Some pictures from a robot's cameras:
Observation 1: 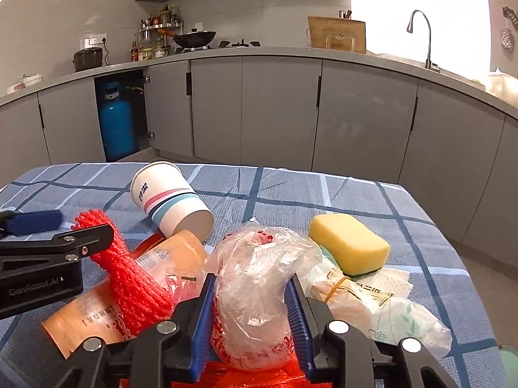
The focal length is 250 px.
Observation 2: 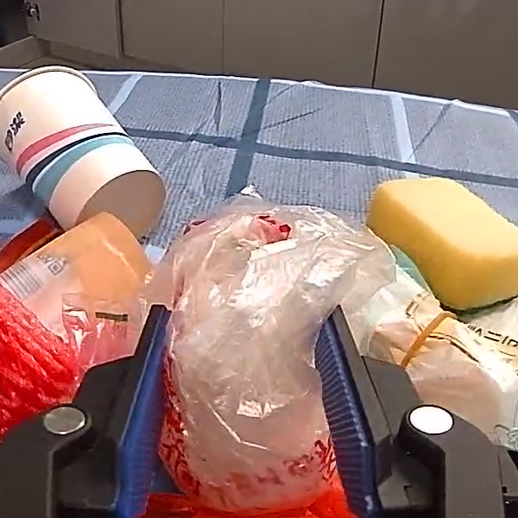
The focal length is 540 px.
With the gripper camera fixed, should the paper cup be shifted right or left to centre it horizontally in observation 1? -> right
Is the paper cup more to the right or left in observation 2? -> left
